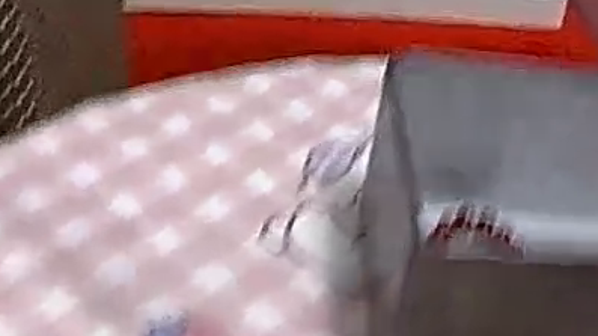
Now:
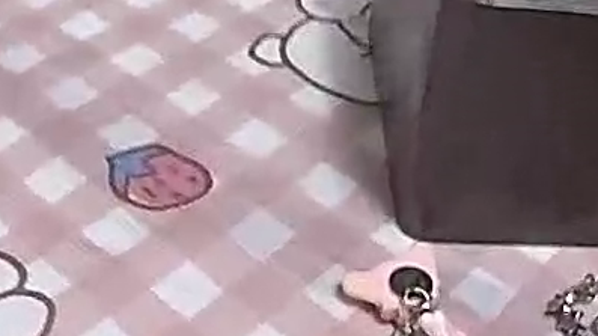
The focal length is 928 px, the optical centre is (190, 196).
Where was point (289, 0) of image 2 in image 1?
[294, 186]
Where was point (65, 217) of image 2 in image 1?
out of view
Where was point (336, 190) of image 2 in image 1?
out of view
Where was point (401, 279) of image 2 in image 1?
out of view
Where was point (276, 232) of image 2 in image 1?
out of view
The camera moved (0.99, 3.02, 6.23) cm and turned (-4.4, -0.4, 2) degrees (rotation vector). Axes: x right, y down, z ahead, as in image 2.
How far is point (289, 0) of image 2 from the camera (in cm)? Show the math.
Same point in image 1: (294, 186)
Lens distortion: small
Corrected for the turn = (294, 186) rotated by (4.4, 0.4, -2) degrees = (299, 111)
Disparity in y = 111 - 0 = 111 px
Pixels from centre = 111 - 196 = -85 px
Depth = (focal length × move down - pixels from centre × move ahead) / disparity = (928 × 3.02 - (-85) × 6.23) / 111 = (2802.56 - (-529.55)) / 111 = 3332.11 / 111 = 30.0 cm
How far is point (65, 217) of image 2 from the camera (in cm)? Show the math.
Same point in image 1: out of view, so can't triangulate
Depth ≈ 22.4 cm
